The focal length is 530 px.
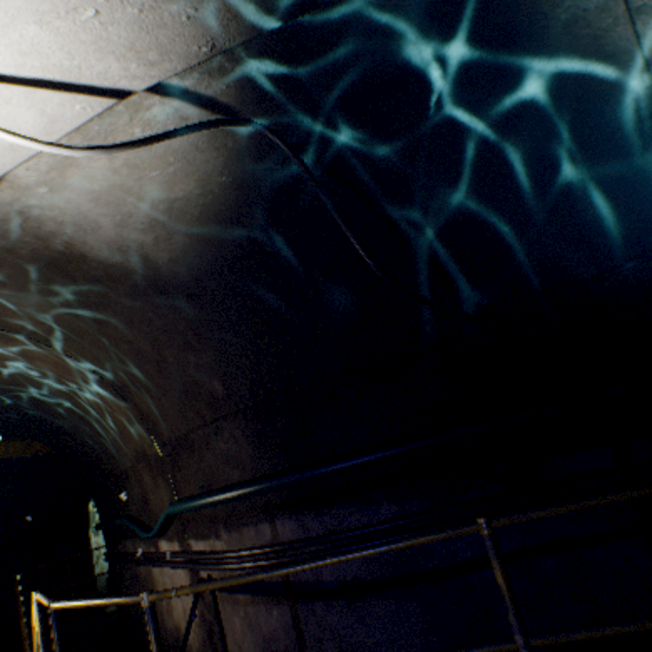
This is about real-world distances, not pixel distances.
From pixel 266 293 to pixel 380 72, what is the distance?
166cm

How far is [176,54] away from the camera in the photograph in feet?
8.67

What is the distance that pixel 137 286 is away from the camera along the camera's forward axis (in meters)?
4.16

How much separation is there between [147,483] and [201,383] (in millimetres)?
2598

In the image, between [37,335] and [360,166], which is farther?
[37,335]

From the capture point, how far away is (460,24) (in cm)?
291

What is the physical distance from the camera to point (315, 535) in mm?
3977

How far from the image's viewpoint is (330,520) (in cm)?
395

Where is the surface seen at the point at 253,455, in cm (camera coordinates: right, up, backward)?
(-59, -105, -433)

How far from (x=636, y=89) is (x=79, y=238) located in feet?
12.3

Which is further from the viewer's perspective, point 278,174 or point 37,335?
point 37,335

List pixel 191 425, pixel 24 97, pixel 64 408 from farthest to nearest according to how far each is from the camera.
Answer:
pixel 64 408
pixel 191 425
pixel 24 97

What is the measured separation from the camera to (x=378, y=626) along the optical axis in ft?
12.3

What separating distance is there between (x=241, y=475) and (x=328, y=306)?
1652mm

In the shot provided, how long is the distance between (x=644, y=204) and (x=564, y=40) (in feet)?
3.78

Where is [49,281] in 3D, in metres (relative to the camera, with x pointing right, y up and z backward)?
(-2.24, 0.36, -4.30)

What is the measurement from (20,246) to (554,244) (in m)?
3.81

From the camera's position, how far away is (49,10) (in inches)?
88.3

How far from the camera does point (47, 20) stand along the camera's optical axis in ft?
7.50

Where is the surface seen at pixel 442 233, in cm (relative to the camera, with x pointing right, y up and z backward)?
(79, 63, -368)

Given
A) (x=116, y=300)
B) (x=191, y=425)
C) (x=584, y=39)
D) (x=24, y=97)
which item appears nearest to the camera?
(x=24, y=97)

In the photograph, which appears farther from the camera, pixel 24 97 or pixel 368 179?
pixel 368 179

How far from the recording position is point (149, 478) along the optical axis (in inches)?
248
